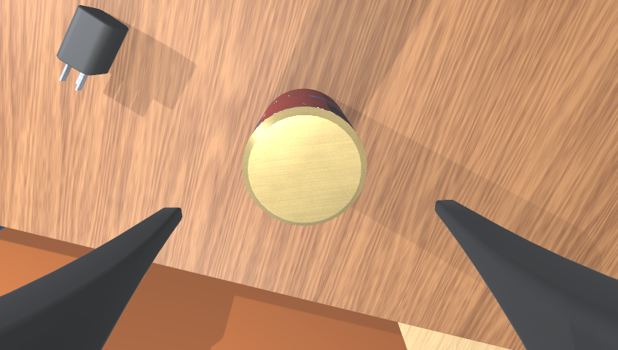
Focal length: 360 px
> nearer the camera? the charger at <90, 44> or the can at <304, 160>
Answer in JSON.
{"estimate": "can"}
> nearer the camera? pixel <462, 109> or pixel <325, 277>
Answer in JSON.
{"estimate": "pixel <462, 109>"}
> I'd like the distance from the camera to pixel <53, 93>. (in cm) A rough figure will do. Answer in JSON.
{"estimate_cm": 30}
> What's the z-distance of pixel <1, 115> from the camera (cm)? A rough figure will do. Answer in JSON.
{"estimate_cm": 31}
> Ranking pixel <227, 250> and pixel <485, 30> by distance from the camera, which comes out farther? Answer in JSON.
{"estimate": "pixel <227, 250>"}
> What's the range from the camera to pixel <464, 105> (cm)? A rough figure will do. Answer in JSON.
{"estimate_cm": 31}
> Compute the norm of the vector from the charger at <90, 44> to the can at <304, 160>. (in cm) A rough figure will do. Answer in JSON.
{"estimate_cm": 18}
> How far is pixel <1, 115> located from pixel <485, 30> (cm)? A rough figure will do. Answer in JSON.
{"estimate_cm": 41}
